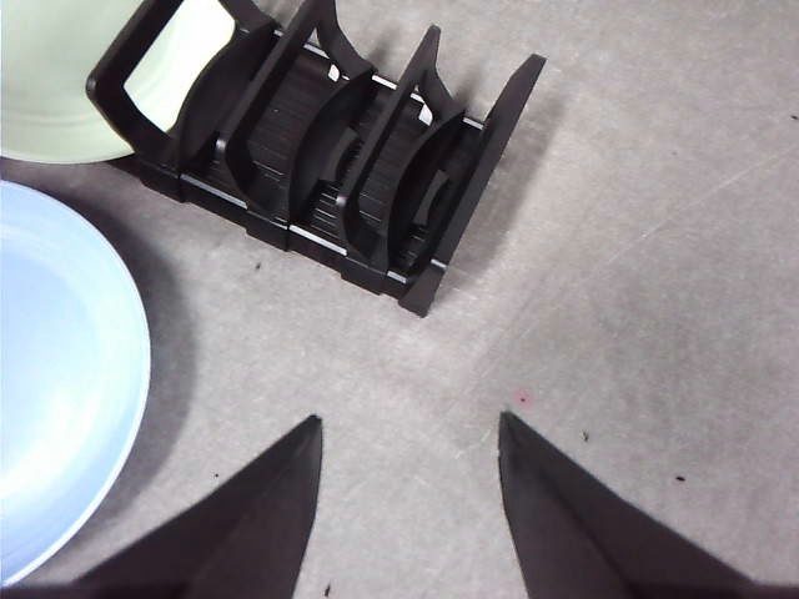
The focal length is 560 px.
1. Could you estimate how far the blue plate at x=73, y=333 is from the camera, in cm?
28.2 centimeters
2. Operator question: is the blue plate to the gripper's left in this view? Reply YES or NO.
YES
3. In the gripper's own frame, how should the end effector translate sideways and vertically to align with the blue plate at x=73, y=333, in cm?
16.8 centimeters to the left, then 4.7 centimeters down
